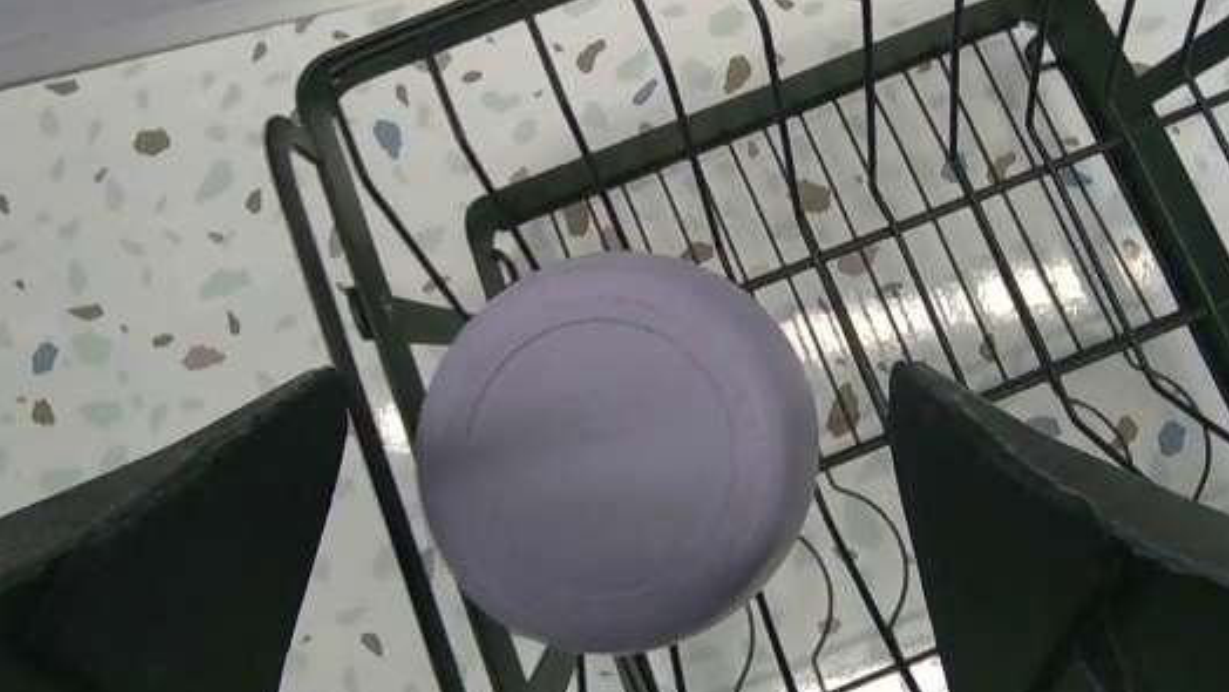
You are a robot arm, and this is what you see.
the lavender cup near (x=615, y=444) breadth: 5.6 cm
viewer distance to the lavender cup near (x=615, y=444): 12.4 cm
